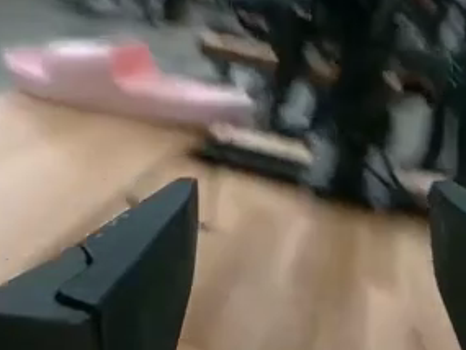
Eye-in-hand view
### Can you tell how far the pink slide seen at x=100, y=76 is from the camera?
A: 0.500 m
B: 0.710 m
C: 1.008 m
A

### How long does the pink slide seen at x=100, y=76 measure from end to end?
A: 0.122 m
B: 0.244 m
B

